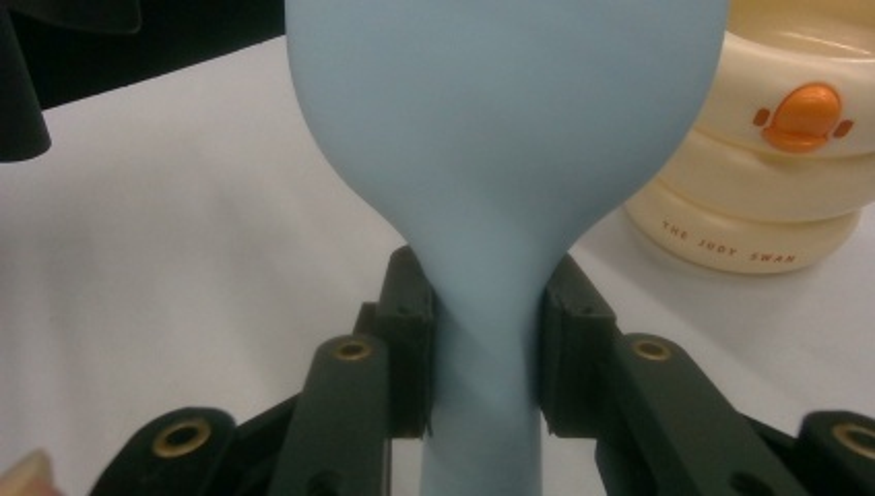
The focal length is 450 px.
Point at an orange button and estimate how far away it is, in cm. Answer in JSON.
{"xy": [805, 114], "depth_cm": 14.3}
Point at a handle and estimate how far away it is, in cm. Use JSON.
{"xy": [481, 362], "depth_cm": 8.1}
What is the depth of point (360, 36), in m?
0.063
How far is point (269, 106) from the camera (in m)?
0.338
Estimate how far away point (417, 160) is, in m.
0.072
